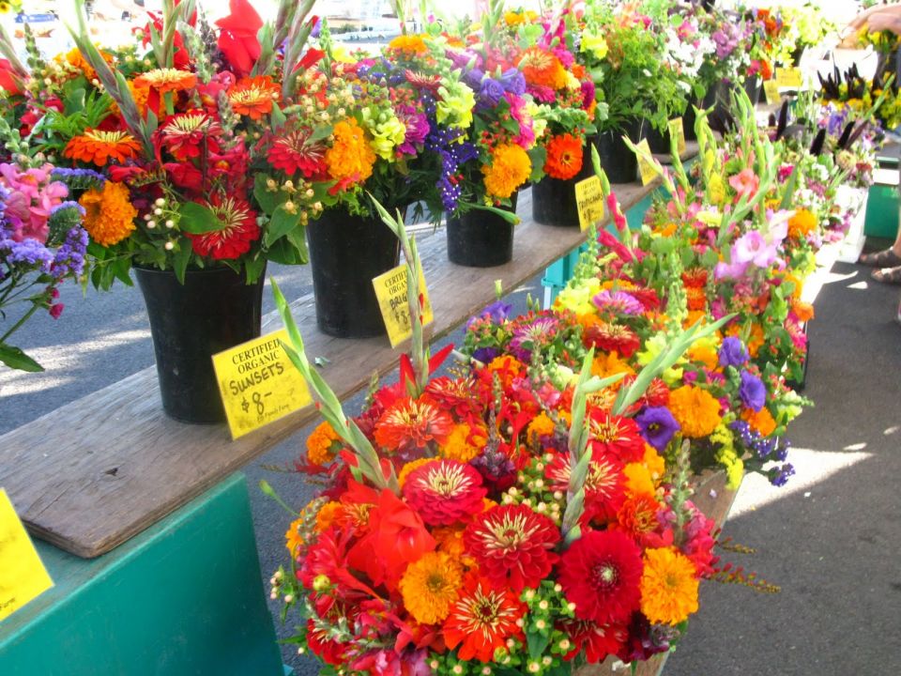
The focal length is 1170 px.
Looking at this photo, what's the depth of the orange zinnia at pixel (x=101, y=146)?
1.40 m
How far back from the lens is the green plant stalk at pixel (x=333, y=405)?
1.22 m
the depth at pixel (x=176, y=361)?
1.66 m
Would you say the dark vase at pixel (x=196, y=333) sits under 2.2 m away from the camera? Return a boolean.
true
